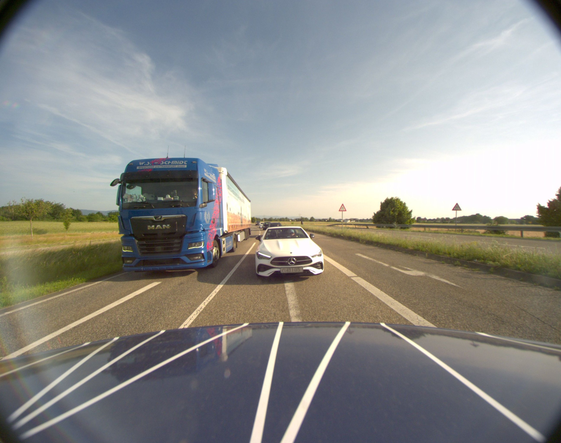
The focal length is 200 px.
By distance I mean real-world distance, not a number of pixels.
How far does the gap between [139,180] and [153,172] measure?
47 cm

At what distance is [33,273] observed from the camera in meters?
6.92

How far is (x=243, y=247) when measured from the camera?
13.5 m

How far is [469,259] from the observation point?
6304 mm

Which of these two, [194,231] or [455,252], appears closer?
[194,231]

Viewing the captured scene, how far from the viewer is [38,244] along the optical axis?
19.4 metres

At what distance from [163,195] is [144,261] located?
240 centimetres

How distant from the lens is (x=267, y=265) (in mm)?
5044

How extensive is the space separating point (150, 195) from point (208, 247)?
2963 mm

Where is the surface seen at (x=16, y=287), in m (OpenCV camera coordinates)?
(-8.04, 1.92, 5.96)

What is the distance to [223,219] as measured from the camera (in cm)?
850

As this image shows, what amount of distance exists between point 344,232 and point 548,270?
12070 mm

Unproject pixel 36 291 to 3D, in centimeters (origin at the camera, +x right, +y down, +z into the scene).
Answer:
(-725, 202, 582)

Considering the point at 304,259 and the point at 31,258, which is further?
the point at 31,258

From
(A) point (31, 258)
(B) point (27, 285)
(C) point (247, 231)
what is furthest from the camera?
(C) point (247, 231)

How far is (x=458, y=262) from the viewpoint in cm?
640

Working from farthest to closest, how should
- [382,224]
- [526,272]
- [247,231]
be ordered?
[382,224]
[247,231]
[526,272]

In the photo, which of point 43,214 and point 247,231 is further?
point 43,214

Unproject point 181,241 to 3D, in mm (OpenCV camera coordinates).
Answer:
(-3016, 550, 5914)

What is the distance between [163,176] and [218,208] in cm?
244

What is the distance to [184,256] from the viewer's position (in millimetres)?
5609

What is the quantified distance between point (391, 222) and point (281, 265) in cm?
3298

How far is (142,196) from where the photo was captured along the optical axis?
6747 mm
